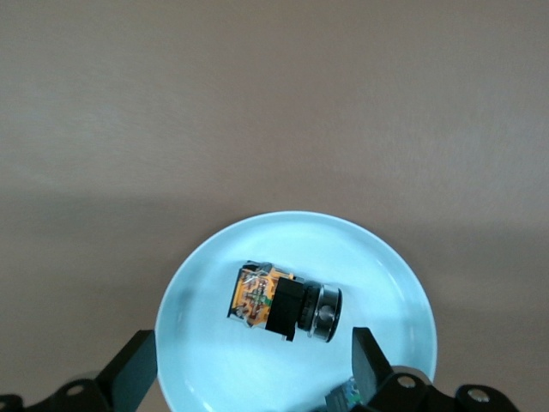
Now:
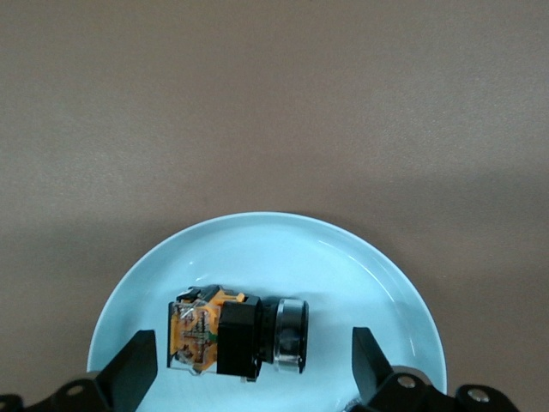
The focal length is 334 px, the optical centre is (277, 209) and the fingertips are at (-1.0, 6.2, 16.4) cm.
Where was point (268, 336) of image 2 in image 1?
[311, 308]
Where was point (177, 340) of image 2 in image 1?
[239, 298]
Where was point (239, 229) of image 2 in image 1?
[297, 223]
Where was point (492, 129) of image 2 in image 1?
[508, 187]
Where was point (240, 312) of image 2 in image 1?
[291, 287]
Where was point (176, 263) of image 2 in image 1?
[241, 240]
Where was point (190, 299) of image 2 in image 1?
[252, 269]
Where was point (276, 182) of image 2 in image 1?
[333, 192]
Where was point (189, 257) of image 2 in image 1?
[252, 238]
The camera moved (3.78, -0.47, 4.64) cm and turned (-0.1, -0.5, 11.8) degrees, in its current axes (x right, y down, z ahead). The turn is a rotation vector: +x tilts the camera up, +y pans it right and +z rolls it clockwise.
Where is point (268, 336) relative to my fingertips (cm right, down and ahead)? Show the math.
Same point in image 1: (311, 308)
Lens distortion: small
Without the rotation = (311, 308) rotated by (0.1, 0.5, -11.8) degrees = (333, 298)
Disparity in x = 333 − 268 = 65 px
Pixels from centre = 333 − 277 = 56 px
Depth = (focal length × move right − pixels from centre × move ahead) / disparity = (334 × 3.78 − 56 × 4.64) / 65 = (1262.52 − 259.84) / 65 = 1002.68 / 65 = 15.4 cm
Right of the camera = (x − centre x) × depth / focal length = (268 − 277) × 15.4 / 334 = -0.4 cm
Down from the camera = (y − centre y) × depth / focal length = (336 − 209) × 15.4 / 334 = 5.9 cm
From the fingertips = (right, down, depth) − fingertips = (-0.4, 5.9, 15.4) − (-1.0, 6.2, 16.4) = (0.6, -0.3, -1.0) cm
Would closing now pinch that exact spot? yes
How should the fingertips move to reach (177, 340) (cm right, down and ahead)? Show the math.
Same point in image 1: (239, 298)
Lens distortion: small
Without the rotation = (239, 298) rotated by (0.1, 0.5, -11.8) degrees = (261, 303)
Disparity in x = 261 − 177 = 84 px
Pixels from centre = 261 − 277 = -16 px
Depth = (focal length × move right − pixels from centre × move ahead) / disparity = (334 × 3.78 − (-16) × 4.64) / 84 = (1262.52 − (-74.24)) / 84 = 1336.76 / 84 = 15.9 cm
Right of the camera = (x − centre x) × depth / focal length = (177 − 277) × 15.9 / 334 = -4.8 cm
Down from the camera = (y − centre y) × depth / focal length = (340 − 209) × 15.9 / 334 = 6.2 cm
From the fingertips = (right, down, depth) − fingertips = (-4.8, 6.2, 15.9) − (-1.0, 6.2, 16.4) = (-3.8, 0.0, -0.5) cm
Would closing now pinch that exact spot? maybe
